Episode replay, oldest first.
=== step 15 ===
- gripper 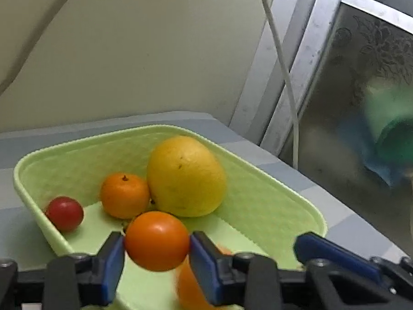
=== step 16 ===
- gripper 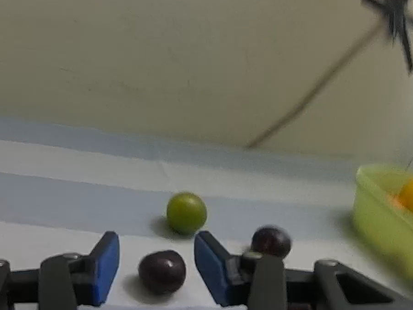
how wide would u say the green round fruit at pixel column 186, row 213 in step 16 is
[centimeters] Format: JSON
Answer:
{"estimate_cm": 2.9}
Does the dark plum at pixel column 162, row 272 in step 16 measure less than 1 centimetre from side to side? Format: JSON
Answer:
{"estimate": false}
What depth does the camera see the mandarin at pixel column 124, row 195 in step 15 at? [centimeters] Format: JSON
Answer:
{"estimate_cm": 24.3}
